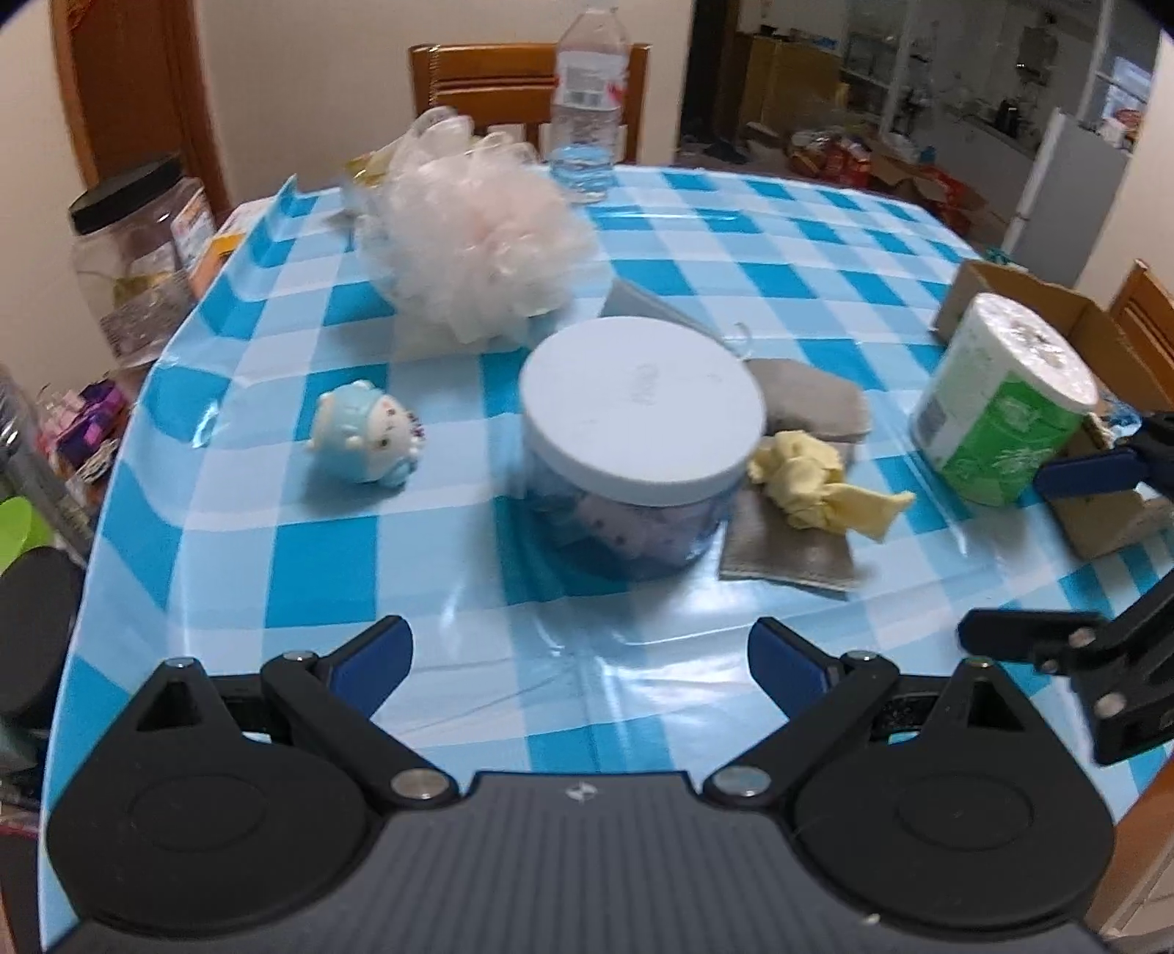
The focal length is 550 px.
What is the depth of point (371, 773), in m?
0.059
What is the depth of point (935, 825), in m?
0.042
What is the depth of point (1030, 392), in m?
0.215
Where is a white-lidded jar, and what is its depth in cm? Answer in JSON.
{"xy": [646, 422], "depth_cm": 19.9}
